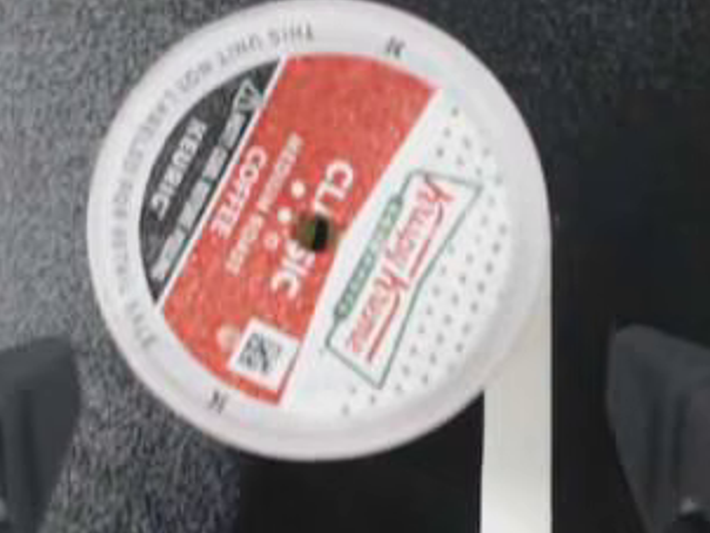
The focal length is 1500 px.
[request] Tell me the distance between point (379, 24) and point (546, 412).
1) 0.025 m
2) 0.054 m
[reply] 2
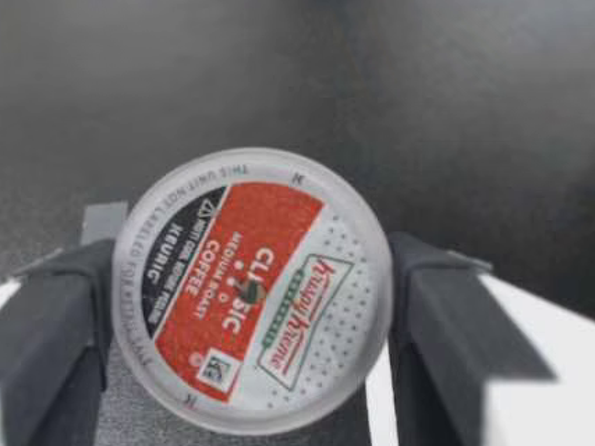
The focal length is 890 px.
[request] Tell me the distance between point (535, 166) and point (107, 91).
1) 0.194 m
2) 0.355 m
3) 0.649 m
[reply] 1
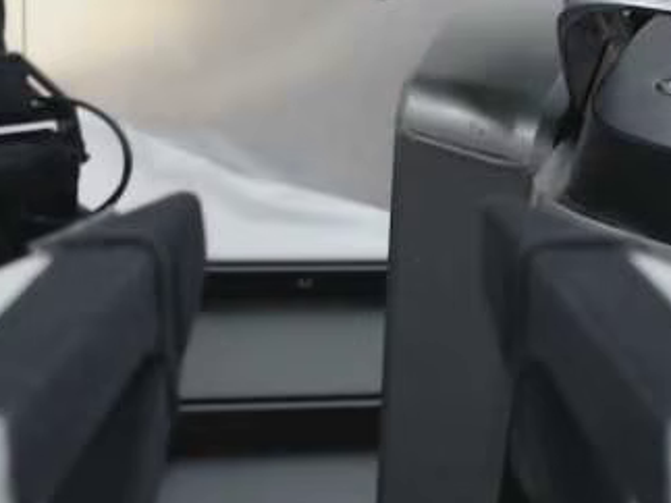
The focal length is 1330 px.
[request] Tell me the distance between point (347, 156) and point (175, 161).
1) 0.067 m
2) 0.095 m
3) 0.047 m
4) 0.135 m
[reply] 4
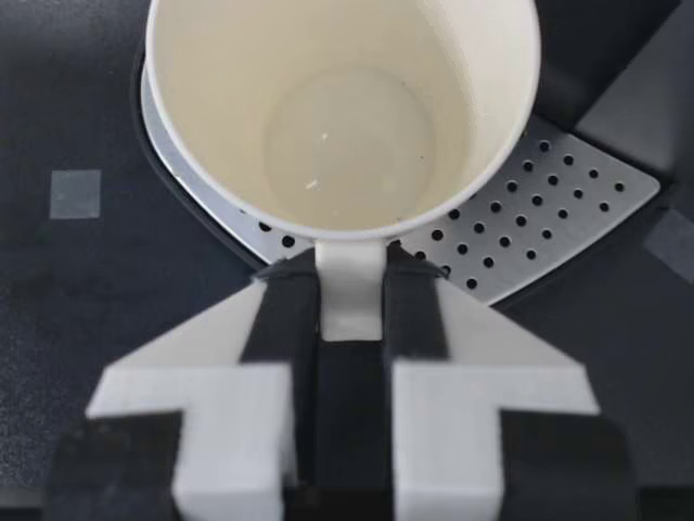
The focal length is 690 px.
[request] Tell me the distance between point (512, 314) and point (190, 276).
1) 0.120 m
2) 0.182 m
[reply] 1
